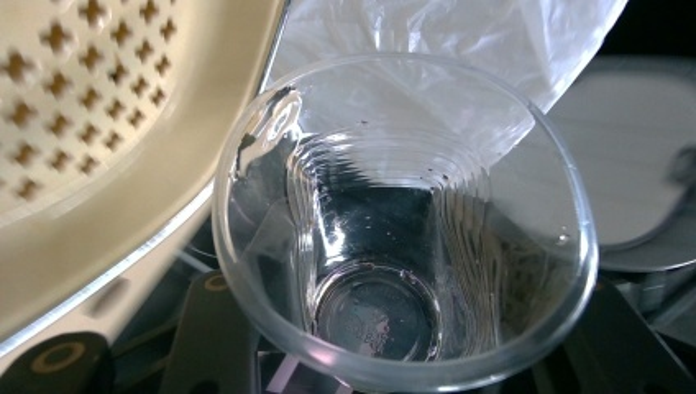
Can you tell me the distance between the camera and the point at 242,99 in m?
0.141

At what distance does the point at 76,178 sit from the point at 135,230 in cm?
2.5

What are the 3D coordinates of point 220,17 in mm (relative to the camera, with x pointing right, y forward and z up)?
(-45, 125, 63)

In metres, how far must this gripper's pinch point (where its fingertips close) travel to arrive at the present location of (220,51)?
0.085

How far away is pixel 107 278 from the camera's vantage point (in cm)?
11.4

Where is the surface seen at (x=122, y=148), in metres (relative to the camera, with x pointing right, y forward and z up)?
(-0.081, 0.127, 0.017)

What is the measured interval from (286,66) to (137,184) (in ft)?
0.383

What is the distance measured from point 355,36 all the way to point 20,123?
14.2cm

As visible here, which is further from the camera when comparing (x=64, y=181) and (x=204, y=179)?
(x=204, y=179)

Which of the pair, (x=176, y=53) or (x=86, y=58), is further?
(x=176, y=53)

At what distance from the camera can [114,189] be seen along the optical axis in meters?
0.126

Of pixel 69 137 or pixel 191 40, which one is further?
pixel 191 40

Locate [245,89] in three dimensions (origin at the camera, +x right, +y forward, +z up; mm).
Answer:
(-39, 138, 41)

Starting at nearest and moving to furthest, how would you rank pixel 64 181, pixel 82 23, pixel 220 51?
pixel 82 23 → pixel 64 181 → pixel 220 51

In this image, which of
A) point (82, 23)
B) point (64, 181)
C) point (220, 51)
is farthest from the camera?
point (220, 51)

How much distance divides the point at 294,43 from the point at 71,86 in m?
0.125

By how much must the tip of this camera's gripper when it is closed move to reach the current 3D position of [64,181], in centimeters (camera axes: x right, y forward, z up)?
(-9.8, -0.1, 1.1)

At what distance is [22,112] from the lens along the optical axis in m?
0.088

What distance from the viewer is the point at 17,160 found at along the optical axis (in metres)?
0.093

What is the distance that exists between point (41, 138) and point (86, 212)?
31 mm

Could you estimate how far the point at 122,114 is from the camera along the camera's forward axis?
119 millimetres

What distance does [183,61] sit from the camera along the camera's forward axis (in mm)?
130

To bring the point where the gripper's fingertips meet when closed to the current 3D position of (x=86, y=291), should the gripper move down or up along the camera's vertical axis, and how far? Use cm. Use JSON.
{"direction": "down", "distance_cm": 2.3}

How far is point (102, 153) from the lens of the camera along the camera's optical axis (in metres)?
0.120

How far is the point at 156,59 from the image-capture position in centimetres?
12.0

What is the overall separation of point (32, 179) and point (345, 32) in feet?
0.473

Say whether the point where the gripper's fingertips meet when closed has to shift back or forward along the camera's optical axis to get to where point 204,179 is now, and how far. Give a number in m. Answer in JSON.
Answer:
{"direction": "forward", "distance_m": 0.034}
